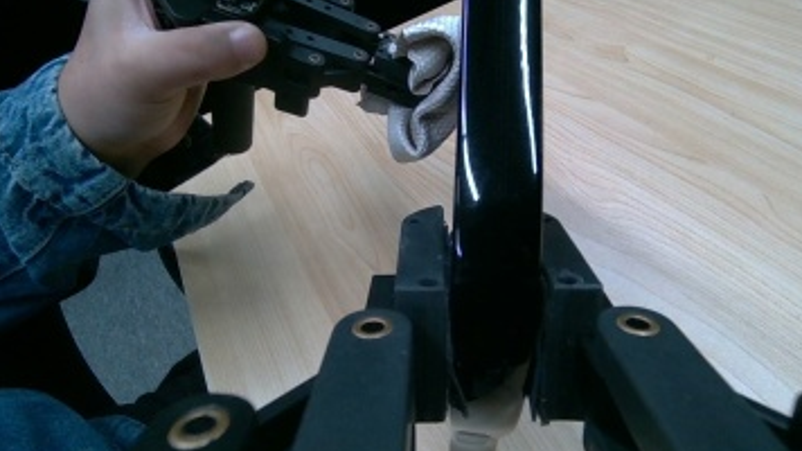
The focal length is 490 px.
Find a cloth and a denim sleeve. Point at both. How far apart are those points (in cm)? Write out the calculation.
Cloth: pixel (422, 127), depth ~ 23.8 cm
Denim sleeve: pixel (52, 210), depth ~ 24.5 cm
Gap across the image ~ 19.1 cm
Depth gap = 24.5 - 23.8 = 0.7 cm
Straight-line distance = sqrt(gap across the image**2 + depth gap**2) = sqrt(19.1**2 + 0.7**2) = 19.1 cm
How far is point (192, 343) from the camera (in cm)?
115.4
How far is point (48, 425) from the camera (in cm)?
25.9
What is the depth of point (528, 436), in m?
0.238
